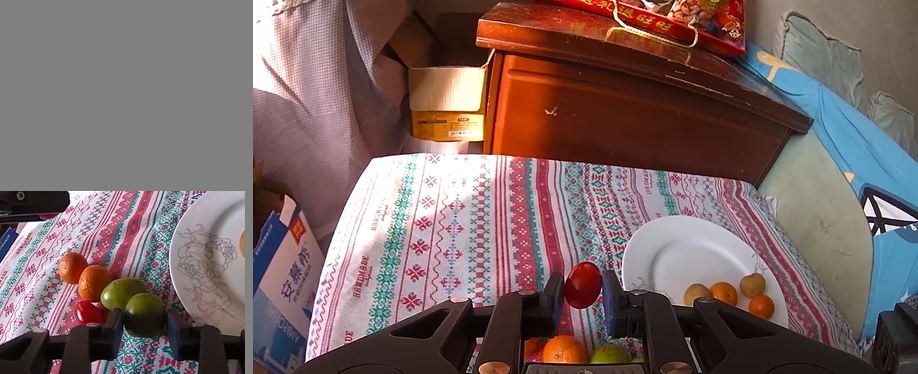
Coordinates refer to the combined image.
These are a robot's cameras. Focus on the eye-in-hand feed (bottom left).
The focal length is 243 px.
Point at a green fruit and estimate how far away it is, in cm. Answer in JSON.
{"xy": [144, 319], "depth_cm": 13.3}
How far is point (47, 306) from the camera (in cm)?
22.9
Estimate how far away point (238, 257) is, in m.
0.18
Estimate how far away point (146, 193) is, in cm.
29.9
